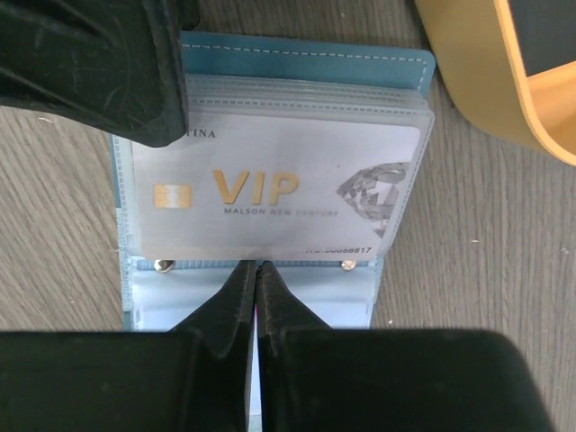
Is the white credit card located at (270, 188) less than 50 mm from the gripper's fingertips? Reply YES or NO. YES
